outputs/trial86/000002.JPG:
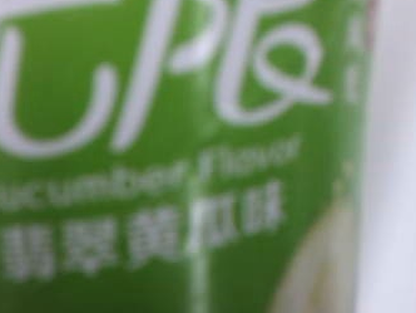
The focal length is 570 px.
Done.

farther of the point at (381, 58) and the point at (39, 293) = point at (381, 58)
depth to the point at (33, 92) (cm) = 5.6
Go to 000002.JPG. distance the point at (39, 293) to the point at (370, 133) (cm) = 14.2
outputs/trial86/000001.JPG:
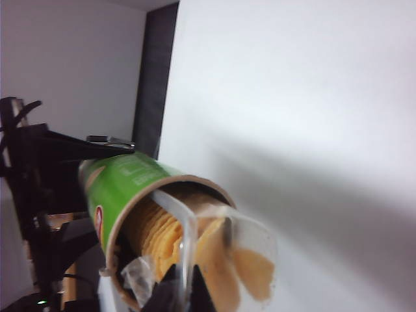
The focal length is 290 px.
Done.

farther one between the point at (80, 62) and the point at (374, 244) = point at (80, 62)
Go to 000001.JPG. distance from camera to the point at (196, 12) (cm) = 46.2
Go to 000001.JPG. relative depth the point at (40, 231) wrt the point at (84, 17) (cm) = -208.1
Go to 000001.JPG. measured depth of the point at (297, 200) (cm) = 24.2
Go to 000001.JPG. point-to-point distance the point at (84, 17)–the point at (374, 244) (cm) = 263.9
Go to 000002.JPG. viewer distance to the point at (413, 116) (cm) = 17.7
